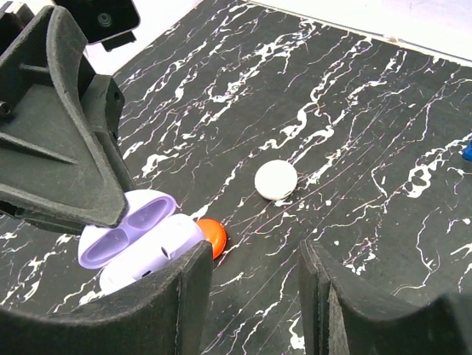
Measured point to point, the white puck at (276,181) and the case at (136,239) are 246 millimeters apart.
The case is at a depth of 153 millimeters.
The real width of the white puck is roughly 50 millimeters.
